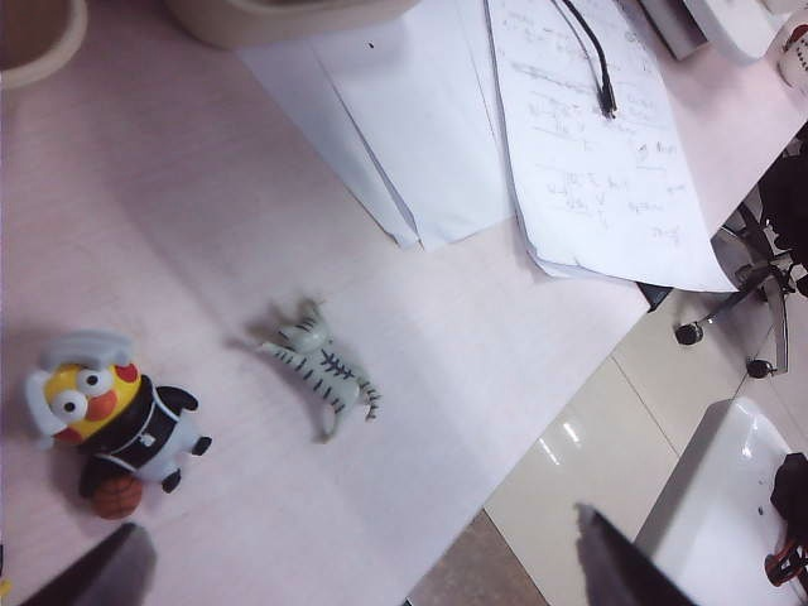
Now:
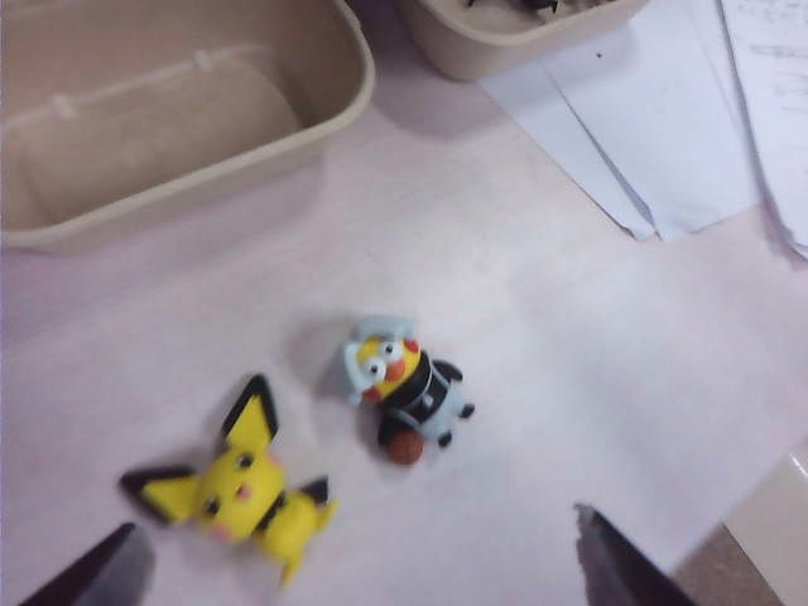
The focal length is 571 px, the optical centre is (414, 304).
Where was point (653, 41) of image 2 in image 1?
[425, 40]
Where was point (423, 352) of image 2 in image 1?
[145, 379]
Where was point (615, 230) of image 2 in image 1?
[380, 236]
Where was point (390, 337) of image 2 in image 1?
[94, 365]
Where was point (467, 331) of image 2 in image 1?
[209, 346]
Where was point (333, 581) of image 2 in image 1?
out of view
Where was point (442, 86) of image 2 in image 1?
[190, 47]
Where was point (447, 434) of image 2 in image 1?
[174, 475]
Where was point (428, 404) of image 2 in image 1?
[148, 445]
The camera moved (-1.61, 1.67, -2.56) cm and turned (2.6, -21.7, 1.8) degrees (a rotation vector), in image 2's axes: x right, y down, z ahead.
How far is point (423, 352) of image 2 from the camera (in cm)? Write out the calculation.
Match in image 1: (145, 379)
Lens distortion: small
With the camera's turn undone = (145, 379) rotated by (-2.6, 21.7, -1.8) degrees = (380, 402)
Shift in y = 402 - 352 = 50 px
Pixels from centre = 402 - 304 = 98 px
Depth = (focal length × move down - pixels from centre × move ahead) / shift = (571 × 1.67 - 98 × (-2.56)) / 50 = (953.57 - (-250.88)) / 50 = 1204.45 / 50 = 24.1 cm
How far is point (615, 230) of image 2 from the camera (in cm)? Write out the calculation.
Match in image 1: (380, 236)
Lens distortion: small
With the camera's turn undone = (380, 236) rotated by (-2.6, 21.7, -1.8) degrees = (601, 257)
Shift in y = 257 - 230 = 27 px
Pixels from centre = 257 - 304 = -47 px
Depth = (focal length × move down - pixels from centre × move ahead) / shift = (571 × 1.67 - (-47) × (-2.56)) / 27 = (953.57 - 120.32) / 27 = 833.25 / 27 = 30.9 cm
